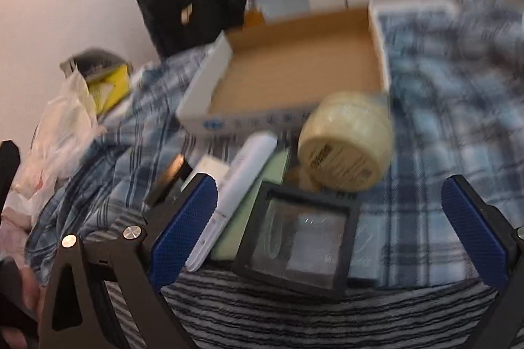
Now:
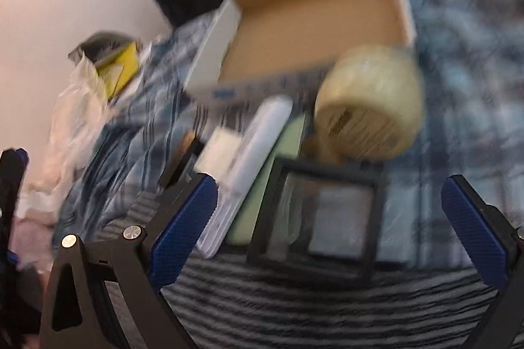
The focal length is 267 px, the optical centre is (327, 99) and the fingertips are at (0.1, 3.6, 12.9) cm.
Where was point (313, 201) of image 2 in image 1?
[292, 225]
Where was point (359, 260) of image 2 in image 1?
[333, 277]
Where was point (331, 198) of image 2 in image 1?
[308, 223]
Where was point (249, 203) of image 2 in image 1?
[234, 224]
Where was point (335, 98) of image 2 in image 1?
[316, 134]
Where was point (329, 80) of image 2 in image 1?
[312, 118]
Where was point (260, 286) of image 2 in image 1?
[241, 298]
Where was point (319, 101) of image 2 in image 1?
[303, 136]
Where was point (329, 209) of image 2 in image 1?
[306, 232]
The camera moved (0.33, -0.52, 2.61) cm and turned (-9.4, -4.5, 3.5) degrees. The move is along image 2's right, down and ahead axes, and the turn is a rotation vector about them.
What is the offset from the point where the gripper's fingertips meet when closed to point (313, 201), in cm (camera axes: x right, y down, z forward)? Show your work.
Match in image 1: (292, 225)
Lens distortion: too large to triangulate
Depth ≈ 17.2 cm
Right of the camera ≈ -1.0 cm
Down from the camera ≈ 7.0 cm
Offset = (right, down, depth) − fingertips = (-1.0, 7.0, 17.2) − (0.1, 3.6, 12.9) = (-1.1, 3.4, 4.3) cm
Would the fingertips close on that exact spot? no
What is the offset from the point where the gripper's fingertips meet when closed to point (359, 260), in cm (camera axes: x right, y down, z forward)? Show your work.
Match in image 1: (333, 277)
Lens distortion: too large to triangulate
Depth ≈ 13.7 cm
Right of the camera ≈ 1.9 cm
Down from the camera ≈ 9.7 cm
Offset = (right, down, depth) − fingertips = (1.9, 9.7, 13.7) − (0.1, 3.6, 12.9) = (1.8, 6.1, 0.8) cm
Would the fingertips close on that exact spot? no
